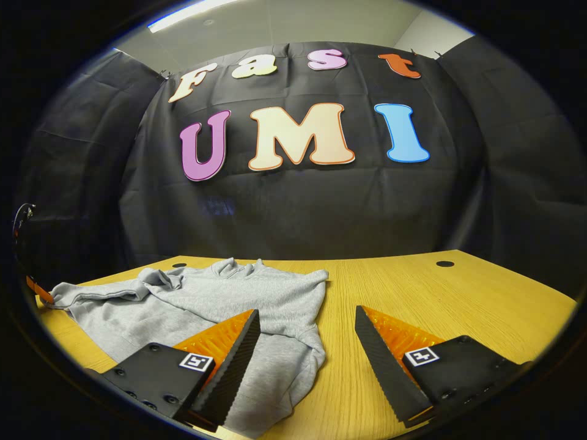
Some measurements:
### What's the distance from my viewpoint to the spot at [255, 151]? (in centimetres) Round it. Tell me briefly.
Depth: 67 cm.

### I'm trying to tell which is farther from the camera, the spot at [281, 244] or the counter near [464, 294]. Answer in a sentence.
The spot at [281, 244], it's more distant.

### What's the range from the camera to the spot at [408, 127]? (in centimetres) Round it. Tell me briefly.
57 cm from the camera.

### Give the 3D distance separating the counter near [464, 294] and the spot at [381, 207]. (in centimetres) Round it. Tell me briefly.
Roughly 43 cm in a straight line.

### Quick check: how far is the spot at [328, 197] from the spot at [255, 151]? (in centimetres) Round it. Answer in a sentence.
The distance is about 32 cm.

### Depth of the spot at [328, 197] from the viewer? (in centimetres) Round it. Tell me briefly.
Depth: 64 cm.

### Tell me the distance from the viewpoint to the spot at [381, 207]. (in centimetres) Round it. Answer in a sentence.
I'd say 62 cm.

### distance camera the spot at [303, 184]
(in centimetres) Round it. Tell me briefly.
65 cm from the camera.

